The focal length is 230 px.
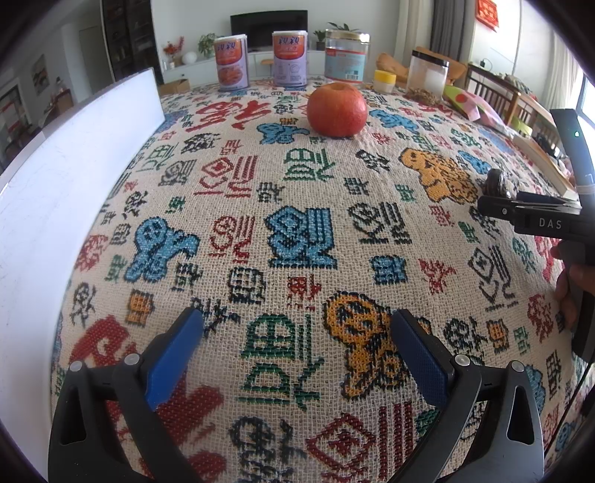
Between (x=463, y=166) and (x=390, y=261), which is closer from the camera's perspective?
(x=390, y=261)

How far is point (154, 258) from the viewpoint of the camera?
134 millimetres

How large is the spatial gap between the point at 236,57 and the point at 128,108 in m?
0.235

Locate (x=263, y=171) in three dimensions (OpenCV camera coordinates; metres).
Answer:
(-0.027, -0.063, 0.186)

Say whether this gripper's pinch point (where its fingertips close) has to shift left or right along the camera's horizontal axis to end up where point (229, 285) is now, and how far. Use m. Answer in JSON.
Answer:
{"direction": "left", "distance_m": 0.036}

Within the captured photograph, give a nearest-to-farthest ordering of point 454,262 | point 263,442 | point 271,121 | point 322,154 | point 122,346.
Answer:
point 263,442 → point 122,346 → point 454,262 → point 322,154 → point 271,121

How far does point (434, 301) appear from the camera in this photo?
0.375 ft

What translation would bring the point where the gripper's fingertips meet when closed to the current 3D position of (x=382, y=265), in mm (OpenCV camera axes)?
(53, -23, 0)

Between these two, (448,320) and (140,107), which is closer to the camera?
(448,320)

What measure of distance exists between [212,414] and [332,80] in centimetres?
50.3

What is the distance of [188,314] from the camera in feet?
0.318

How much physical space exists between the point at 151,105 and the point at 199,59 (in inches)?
107.05

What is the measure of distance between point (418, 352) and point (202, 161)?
0.225 metres

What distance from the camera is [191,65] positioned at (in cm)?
184.4

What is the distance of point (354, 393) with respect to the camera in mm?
89

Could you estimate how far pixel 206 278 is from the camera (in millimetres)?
126

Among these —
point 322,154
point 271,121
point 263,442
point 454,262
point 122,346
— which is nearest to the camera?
point 263,442

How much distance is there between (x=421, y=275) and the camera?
12.5cm

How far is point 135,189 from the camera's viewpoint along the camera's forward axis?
18.2 cm

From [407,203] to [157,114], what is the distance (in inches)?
13.97

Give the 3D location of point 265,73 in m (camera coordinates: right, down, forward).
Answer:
(-0.329, -1.936, 2.034)

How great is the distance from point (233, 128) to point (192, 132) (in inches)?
2.19

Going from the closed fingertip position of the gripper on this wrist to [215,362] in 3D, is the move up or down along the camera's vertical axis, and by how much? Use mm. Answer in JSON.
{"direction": "down", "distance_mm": 22}

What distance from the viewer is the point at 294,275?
0.127m

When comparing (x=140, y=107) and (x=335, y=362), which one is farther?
(x=140, y=107)

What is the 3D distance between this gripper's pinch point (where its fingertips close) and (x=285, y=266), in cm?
2.4

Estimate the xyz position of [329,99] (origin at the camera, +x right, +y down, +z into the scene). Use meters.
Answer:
(0.034, -0.142, 0.188)
